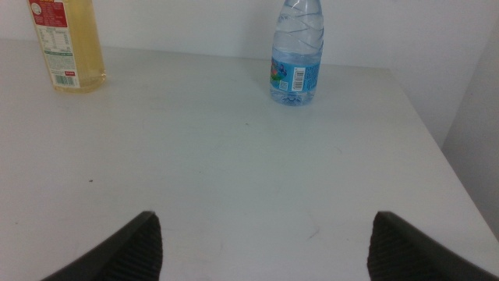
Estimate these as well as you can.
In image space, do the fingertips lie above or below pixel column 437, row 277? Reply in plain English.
The fingertips appear above pixel column 437, row 277 in the photo.

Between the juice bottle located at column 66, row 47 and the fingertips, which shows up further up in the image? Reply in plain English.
The juice bottle located at column 66, row 47 is further up in the image.

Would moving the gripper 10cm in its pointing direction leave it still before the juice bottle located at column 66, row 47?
Yes.

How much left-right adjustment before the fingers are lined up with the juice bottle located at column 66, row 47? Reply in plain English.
For the fingers to line up with the juice bottle located at column 66, row 47, the hand should shift 233mm left.

